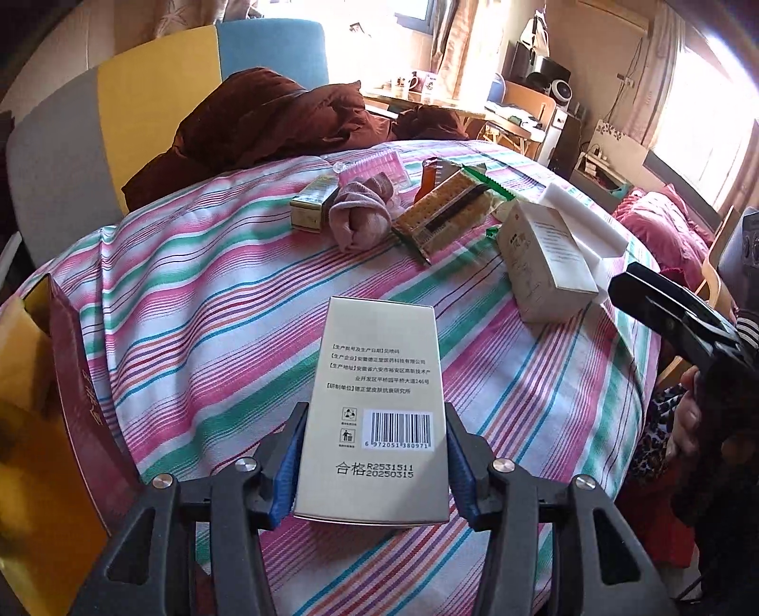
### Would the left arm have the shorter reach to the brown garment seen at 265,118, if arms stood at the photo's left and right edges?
Yes.

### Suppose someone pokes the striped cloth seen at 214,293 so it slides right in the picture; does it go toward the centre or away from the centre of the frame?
Toward the centre.

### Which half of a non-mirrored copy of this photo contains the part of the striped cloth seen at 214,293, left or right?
Left.

